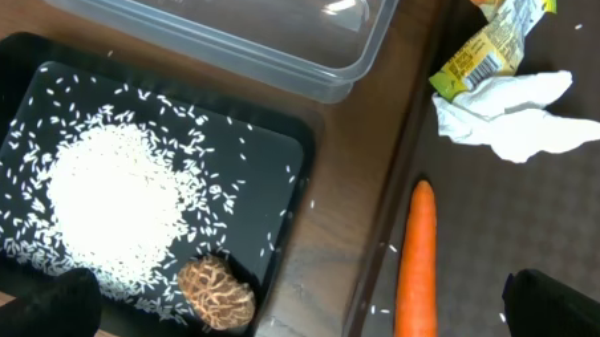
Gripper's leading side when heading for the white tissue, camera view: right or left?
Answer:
right
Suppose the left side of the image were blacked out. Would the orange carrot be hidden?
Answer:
no
